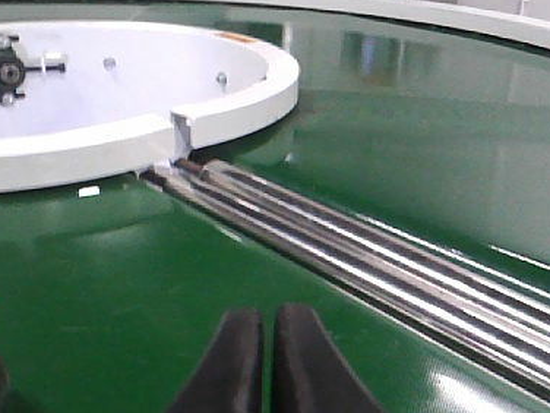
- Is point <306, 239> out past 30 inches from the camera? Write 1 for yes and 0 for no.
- 0
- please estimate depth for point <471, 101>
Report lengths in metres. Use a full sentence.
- Seen from the camera, point <471, 101> lies at a depth of 0.908 metres.
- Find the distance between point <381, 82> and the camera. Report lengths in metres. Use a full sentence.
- Measured from the camera, point <381, 82> is 0.990 metres away.
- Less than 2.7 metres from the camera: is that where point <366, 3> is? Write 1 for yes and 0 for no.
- 1
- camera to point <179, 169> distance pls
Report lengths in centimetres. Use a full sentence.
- Point <179, 169> has a depth from the camera of 67.1 centimetres.
